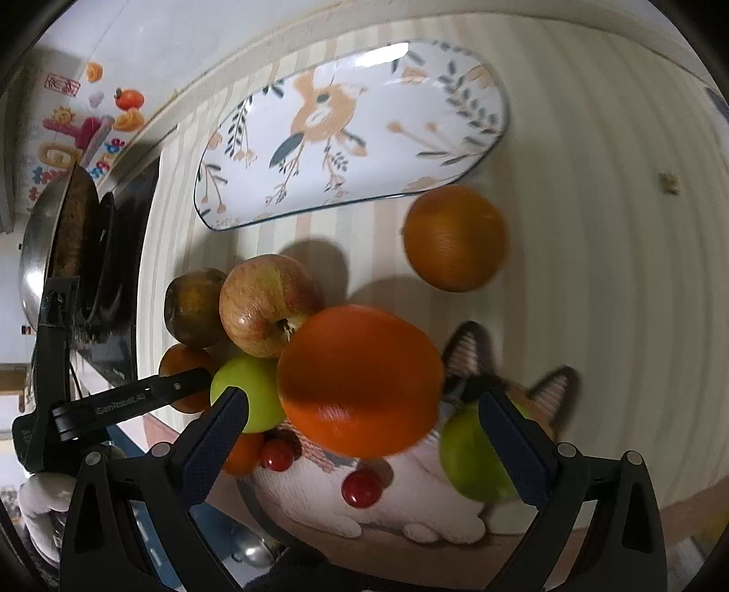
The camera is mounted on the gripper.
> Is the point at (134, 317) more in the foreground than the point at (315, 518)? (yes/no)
No
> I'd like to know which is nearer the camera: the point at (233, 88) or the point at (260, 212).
The point at (260, 212)
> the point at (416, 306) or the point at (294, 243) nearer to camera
The point at (416, 306)
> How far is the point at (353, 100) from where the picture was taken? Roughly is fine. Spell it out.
Eighteen centimetres
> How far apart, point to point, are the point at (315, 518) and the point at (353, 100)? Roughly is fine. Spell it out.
Thirty-five centimetres
